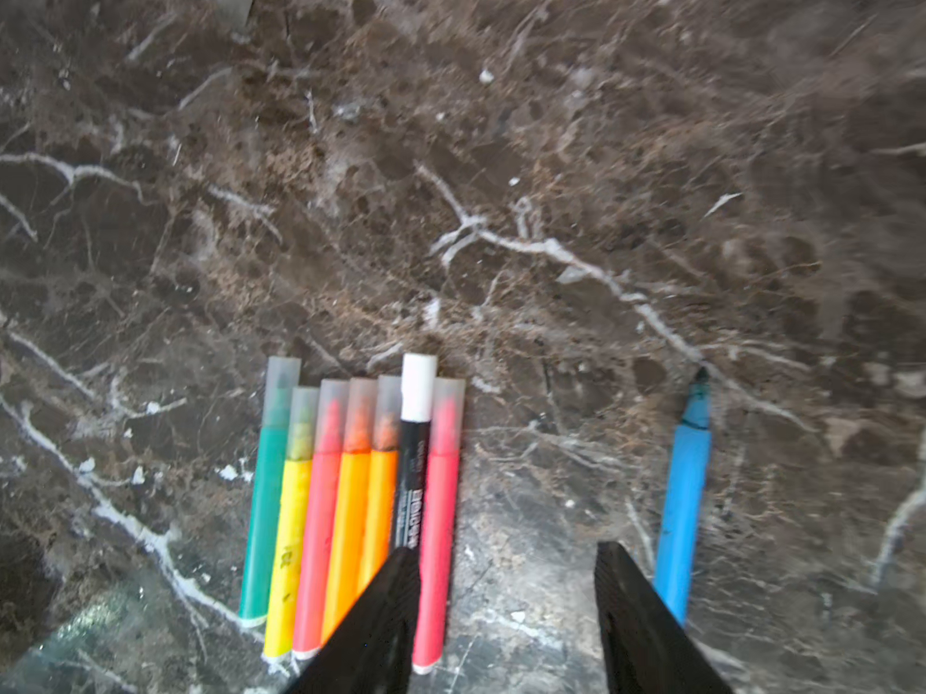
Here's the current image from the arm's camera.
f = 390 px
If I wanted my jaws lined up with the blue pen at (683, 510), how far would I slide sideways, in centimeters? Looks like 7.6 centimeters to the right.
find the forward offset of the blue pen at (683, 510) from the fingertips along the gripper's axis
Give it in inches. About 2.3 inches.
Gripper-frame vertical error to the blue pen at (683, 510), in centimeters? It's 4.8 centimeters down.
